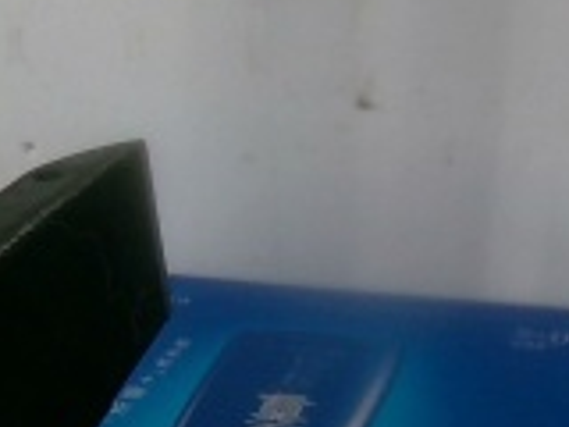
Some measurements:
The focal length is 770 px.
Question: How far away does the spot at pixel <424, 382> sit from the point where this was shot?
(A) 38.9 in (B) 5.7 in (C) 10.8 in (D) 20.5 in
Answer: C

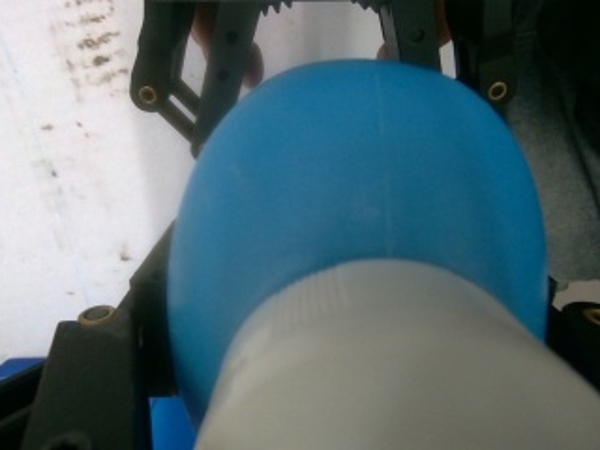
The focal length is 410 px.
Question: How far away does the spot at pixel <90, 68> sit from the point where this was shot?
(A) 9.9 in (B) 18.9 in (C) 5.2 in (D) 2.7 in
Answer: A

